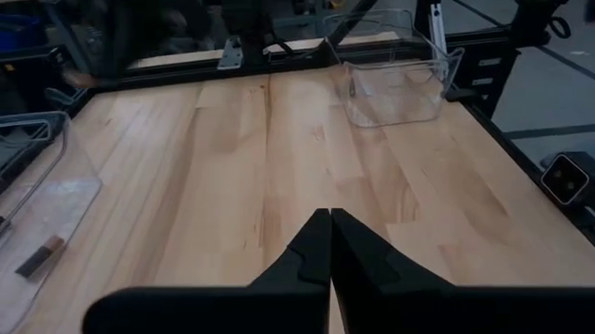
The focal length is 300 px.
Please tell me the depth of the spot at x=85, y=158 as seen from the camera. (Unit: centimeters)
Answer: 49.4
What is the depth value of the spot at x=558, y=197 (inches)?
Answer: 13.1
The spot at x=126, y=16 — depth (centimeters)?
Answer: 32.9
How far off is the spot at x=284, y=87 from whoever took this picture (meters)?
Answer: 0.623
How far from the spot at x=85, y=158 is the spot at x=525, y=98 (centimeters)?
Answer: 245.7
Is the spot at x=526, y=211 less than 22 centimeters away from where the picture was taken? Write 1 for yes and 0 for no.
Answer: 0
